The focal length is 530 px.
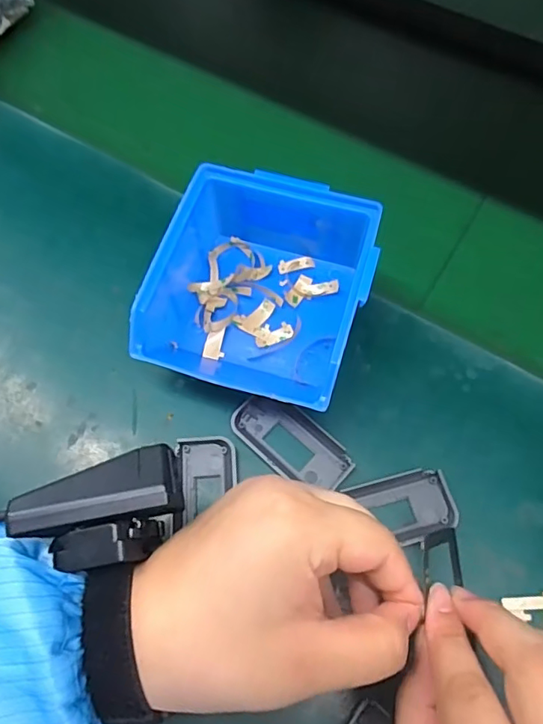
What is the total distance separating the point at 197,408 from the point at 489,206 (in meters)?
0.286

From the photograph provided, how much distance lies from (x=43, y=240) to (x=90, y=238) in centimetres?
3.4

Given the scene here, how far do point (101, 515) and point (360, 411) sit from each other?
0.583 feet

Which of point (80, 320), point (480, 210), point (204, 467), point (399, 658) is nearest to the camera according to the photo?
point (399, 658)

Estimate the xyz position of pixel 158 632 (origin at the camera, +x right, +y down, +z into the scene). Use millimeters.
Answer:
(-42, 100, 196)

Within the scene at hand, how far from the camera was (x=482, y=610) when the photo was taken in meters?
0.208

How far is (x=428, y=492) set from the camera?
313 mm

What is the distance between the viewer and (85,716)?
0.186 metres

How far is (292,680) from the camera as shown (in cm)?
18.9

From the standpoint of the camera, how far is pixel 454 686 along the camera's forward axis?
0.627 ft

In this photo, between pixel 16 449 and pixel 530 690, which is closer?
pixel 530 690

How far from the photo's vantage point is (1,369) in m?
0.350

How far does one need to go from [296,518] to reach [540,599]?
18.2 centimetres

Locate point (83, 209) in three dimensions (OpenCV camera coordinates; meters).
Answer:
(-0.142, -0.116, 0.402)

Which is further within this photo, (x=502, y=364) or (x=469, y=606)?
(x=502, y=364)

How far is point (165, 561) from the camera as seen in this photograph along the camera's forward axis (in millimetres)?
214

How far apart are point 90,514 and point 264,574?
7.7 centimetres

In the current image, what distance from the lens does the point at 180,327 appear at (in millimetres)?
356

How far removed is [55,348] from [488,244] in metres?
0.331

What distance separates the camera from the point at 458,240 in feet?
1.363

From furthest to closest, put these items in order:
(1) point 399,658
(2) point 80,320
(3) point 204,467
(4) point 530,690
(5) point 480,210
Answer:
1. (5) point 480,210
2. (2) point 80,320
3. (3) point 204,467
4. (1) point 399,658
5. (4) point 530,690

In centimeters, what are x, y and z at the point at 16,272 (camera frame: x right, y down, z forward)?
(-18.2, -6.4, 38.0)

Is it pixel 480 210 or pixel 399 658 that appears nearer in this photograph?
pixel 399 658
